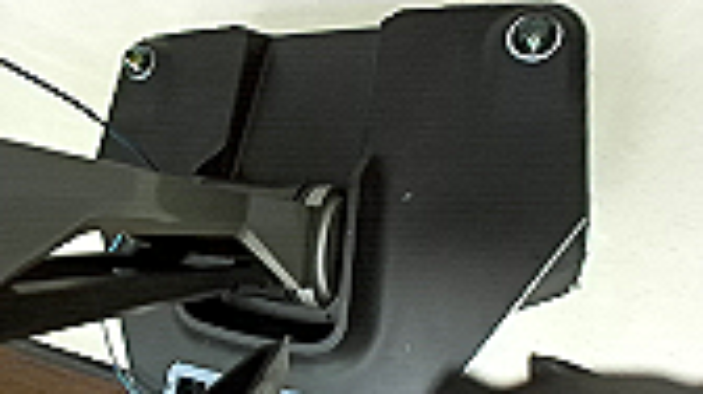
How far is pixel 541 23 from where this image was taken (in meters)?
0.399

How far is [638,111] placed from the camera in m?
0.600

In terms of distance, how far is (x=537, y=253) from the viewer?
363 millimetres

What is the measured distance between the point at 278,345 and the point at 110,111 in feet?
1.881

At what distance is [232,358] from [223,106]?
0.314 m

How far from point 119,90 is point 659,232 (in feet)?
2.769

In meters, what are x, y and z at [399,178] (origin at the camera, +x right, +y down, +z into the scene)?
(0.053, -0.019, 0.407)

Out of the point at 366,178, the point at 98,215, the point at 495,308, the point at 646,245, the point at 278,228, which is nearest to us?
the point at 98,215

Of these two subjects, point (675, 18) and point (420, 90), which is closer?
point (420, 90)

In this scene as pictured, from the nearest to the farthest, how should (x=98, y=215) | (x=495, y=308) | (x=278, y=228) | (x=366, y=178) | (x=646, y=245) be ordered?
(x=98, y=215)
(x=278, y=228)
(x=495, y=308)
(x=366, y=178)
(x=646, y=245)

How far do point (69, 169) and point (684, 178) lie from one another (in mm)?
749

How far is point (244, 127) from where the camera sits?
517 mm

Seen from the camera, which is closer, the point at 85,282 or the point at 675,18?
the point at 85,282

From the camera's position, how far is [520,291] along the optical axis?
35.9 centimetres

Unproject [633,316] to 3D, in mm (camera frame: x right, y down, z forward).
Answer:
(425, 181, 566)

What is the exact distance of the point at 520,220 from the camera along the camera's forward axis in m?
0.374

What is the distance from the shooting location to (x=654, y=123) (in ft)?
1.939

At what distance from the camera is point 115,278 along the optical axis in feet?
0.643

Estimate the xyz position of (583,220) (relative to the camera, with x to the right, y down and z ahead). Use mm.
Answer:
(222, 23, 359)

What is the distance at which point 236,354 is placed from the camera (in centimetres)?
41.6

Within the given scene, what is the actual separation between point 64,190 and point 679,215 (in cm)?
74.0

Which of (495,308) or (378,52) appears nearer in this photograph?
(495,308)

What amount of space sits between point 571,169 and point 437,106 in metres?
0.149
